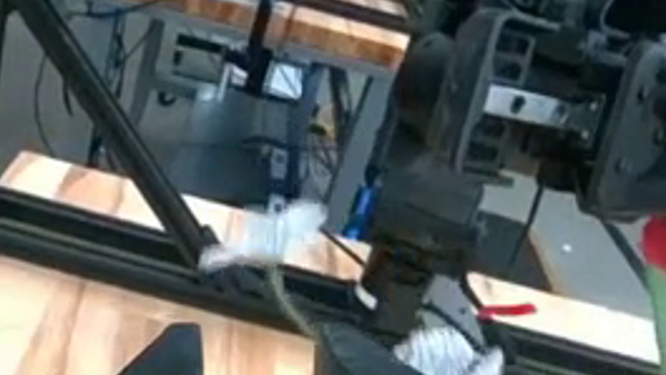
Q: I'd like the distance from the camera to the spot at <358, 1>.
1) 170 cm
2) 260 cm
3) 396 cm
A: 1)
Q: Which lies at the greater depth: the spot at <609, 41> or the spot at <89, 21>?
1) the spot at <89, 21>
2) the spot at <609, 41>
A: 1)
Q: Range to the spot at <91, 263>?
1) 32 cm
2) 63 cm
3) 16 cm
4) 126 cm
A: 2)
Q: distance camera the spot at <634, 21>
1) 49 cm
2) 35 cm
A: 2)
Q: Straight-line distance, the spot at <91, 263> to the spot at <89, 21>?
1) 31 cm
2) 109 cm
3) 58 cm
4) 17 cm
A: 2)
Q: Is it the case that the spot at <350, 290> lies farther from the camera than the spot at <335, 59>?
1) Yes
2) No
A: 2)
